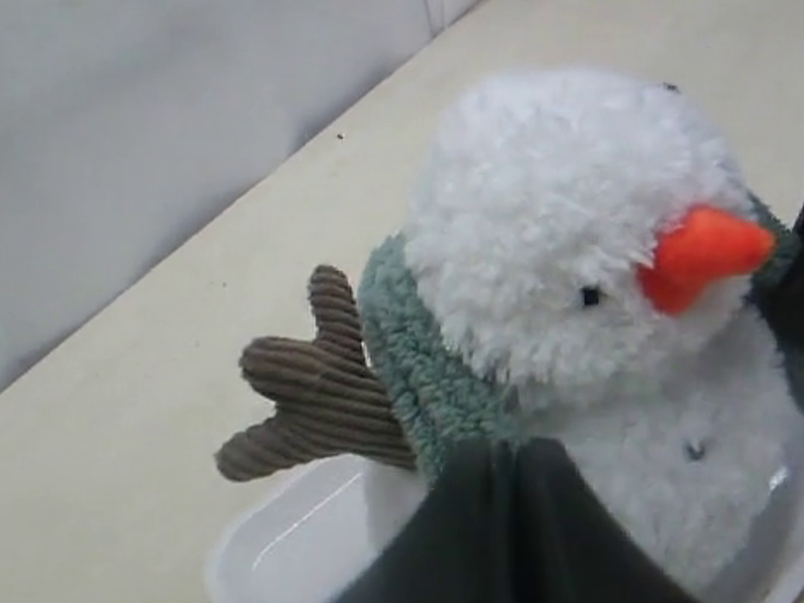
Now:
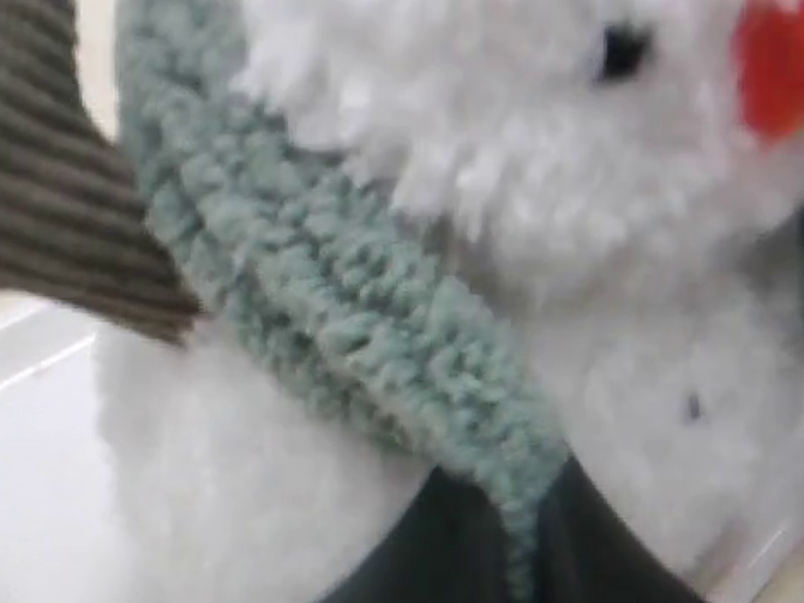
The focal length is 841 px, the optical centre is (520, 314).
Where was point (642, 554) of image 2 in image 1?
on the gripper
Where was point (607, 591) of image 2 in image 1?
on the gripper
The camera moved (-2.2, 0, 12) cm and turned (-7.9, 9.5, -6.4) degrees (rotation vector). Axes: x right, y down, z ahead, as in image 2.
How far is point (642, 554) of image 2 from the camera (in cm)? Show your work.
Same point in image 1: it moves with the camera, so can't triangulate
Depth ≈ 8.7 cm
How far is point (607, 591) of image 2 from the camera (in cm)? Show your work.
Same point in image 1: it moves with the camera, so can't triangulate
Depth ≈ 7.8 cm
